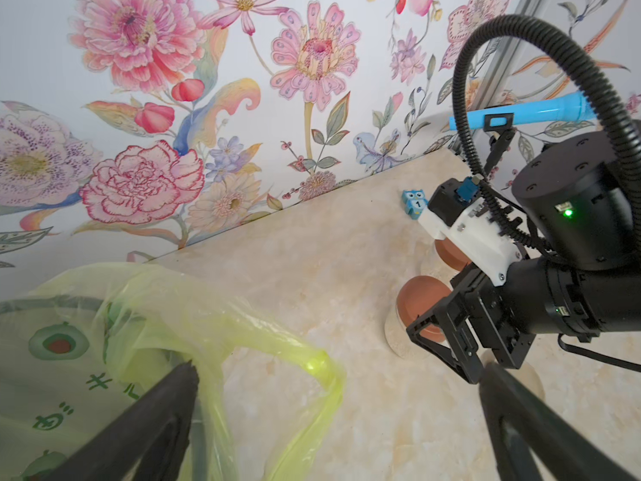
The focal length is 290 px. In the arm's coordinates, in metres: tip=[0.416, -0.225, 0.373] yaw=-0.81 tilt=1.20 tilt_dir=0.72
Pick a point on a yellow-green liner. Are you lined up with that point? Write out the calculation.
Yellow-green liner: pixel (243, 336)
Where the gripper would land, going straight down: (317, 442)
Error right in the picture ≈ -0.059 m
Error up in the picture ≈ 0.054 m
Picture right, in the arm's axes = (cos(yaw), sin(yaw)) = (cos(-0.81), sin(-0.81)) = (0.689, -0.724)
Picture up, in the arm's axes = (-sin(yaw), cos(yaw)) = (0.724, 0.689)
Move = error right × picture right + error up × picture up = -0.059 × (0.689, -0.724) + 0.054 × (0.724, 0.689) = (-0.002, 0.080) m
Goal = tip + move = (0.416, -0.225) + (-0.002, 0.080) = (0.414, -0.145) m
Distance to move = √((-0.002)² + 0.080²) = 0.080 m
Lined up (within 0.02 m)? 0.080 ≥ 0.02, so no
